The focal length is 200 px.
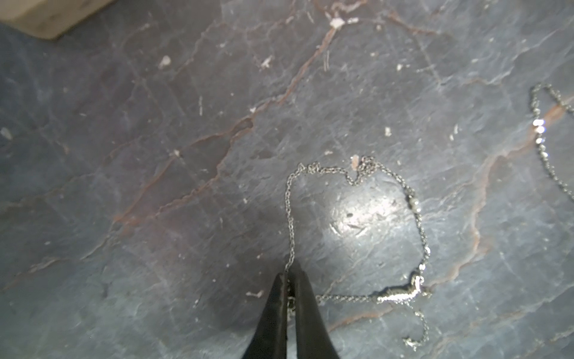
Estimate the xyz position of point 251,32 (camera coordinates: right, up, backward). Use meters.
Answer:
(-0.015, 0.053, -0.080)

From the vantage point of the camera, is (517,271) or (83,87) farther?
(517,271)

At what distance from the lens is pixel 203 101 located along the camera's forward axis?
83 mm

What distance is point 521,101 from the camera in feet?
0.294

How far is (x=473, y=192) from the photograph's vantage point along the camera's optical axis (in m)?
0.094

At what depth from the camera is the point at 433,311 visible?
102 mm

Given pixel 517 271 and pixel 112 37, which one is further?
pixel 517 271

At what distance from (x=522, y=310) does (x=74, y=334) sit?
22.2 cm

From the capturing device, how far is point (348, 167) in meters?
0.090

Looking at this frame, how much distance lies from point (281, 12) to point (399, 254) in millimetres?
113

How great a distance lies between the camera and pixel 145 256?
0.090 meters

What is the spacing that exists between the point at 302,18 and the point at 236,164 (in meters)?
0.062

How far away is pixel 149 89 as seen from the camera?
8.1cm

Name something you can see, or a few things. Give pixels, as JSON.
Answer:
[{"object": "necklace", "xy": [417, 223]}]

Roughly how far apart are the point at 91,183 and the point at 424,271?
15.6 centimetres

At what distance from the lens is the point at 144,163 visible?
0.085 meters

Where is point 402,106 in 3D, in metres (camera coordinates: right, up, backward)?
(0.049, 0.028, -0.087)
